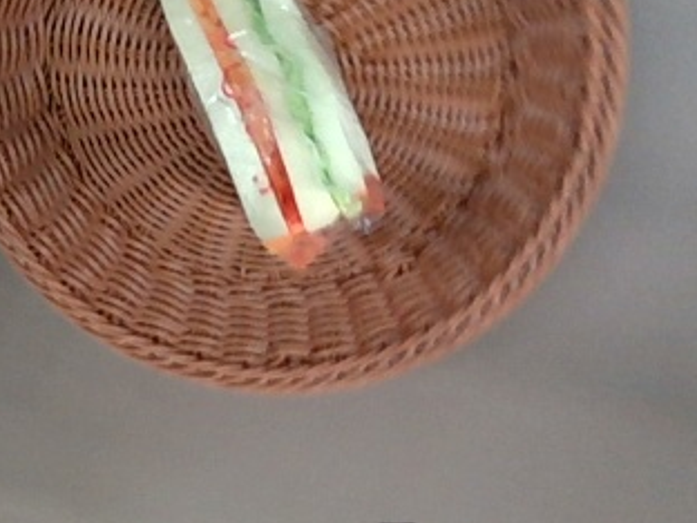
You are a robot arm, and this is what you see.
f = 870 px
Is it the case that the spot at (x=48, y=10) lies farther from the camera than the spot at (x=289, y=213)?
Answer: yes
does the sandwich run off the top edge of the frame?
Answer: Yes, its upper end is cut off by the top edge.
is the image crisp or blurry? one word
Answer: Blurry
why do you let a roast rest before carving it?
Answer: Resting lets the juices settle back into the meat so less runs out when it's cut.
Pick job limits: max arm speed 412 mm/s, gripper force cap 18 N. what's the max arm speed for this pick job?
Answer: The max arm speed is 412 mm/s.
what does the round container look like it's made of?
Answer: It looks like woven wicker or a wicker-style plastic.
